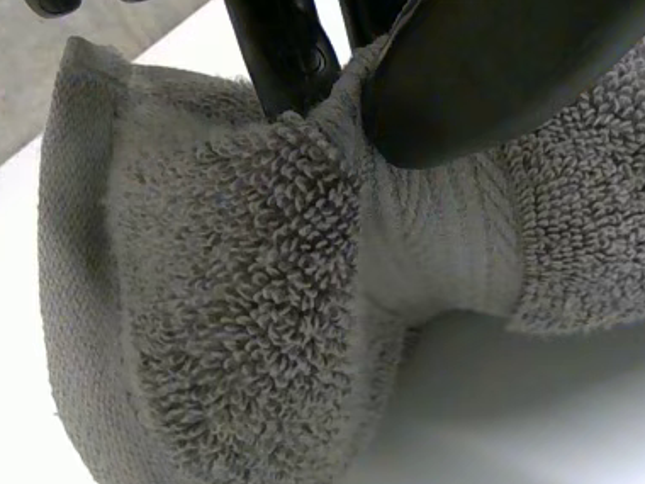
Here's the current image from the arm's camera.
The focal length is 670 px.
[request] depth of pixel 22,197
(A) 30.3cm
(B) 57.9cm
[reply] (B)
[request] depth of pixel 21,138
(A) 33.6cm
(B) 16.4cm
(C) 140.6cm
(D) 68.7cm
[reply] (D)
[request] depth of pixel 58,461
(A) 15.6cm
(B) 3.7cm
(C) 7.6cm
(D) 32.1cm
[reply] (D)
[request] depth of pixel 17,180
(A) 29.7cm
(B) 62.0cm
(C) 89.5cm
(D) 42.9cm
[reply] (B)
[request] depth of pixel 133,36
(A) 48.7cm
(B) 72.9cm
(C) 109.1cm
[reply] (B)
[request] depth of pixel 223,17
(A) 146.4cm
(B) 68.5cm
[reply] (B)
